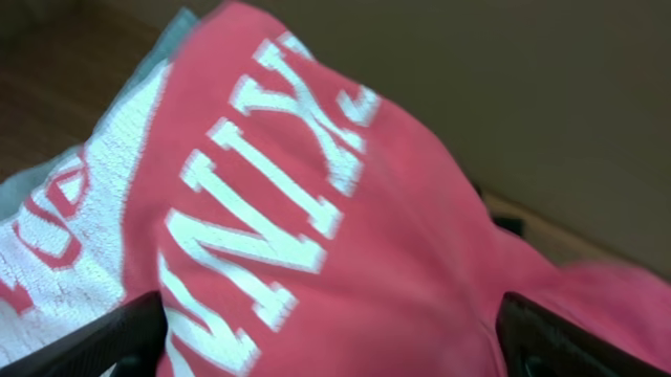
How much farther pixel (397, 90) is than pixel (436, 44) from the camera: 39 millimeters.
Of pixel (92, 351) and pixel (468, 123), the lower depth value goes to pixel (92, 351).
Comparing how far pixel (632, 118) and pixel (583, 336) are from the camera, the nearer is pixel (583, 336).
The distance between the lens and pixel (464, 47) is 200 millimeters.
